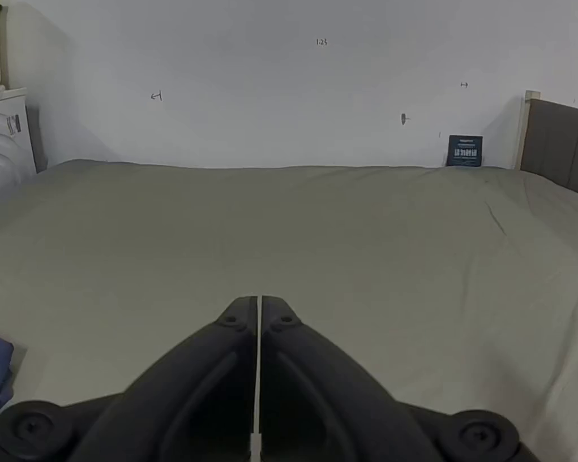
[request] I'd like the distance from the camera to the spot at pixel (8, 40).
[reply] 91.7 centimetres, roughly.
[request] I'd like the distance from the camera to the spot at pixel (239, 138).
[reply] 119.1 centimetres, roughly.
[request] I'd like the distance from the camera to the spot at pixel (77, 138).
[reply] 117.2 centimetres, roughly.
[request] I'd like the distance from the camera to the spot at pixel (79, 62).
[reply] 101.1 centimetres, roughly.
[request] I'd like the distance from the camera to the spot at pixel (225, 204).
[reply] 85.0 centimetres, roughly.
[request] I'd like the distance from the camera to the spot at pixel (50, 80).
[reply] 103.7 centimetres, roughly.
